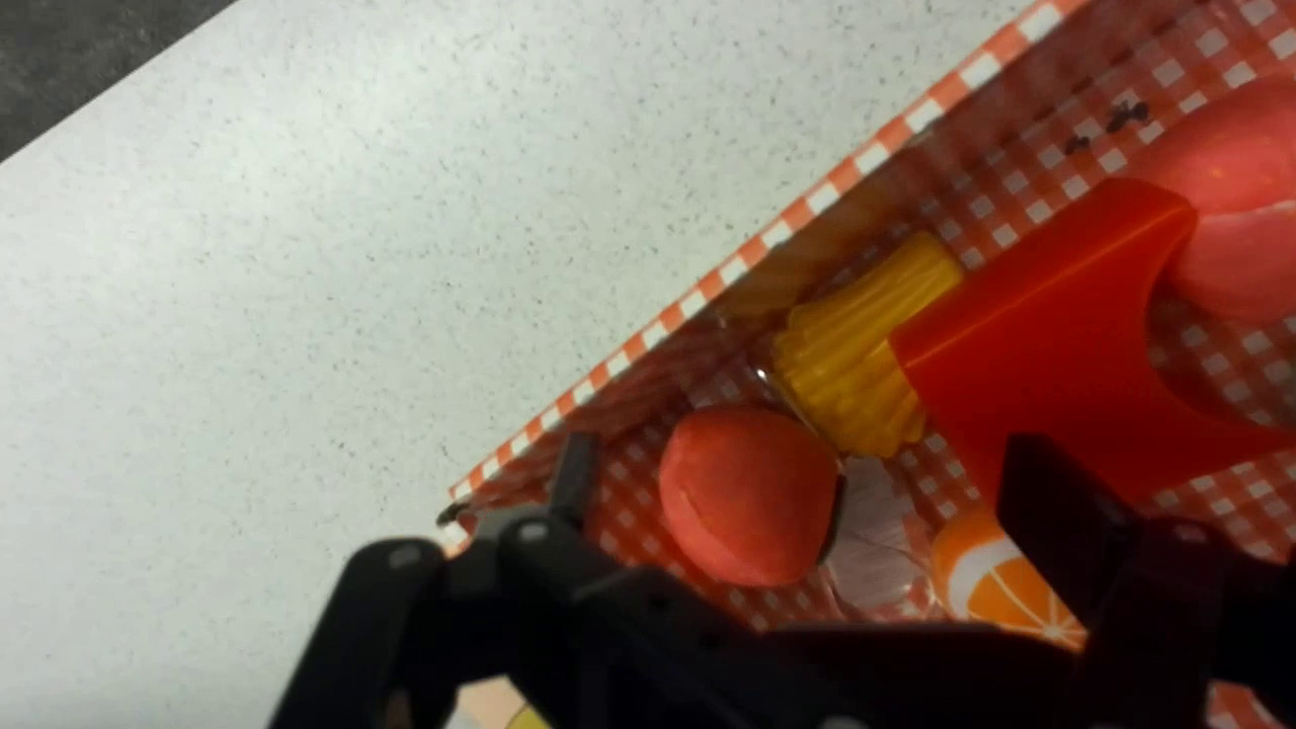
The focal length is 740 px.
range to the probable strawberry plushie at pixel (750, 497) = 19.1 cm
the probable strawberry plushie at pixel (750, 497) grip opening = 4.8 cm
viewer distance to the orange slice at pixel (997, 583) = 20.3 cm
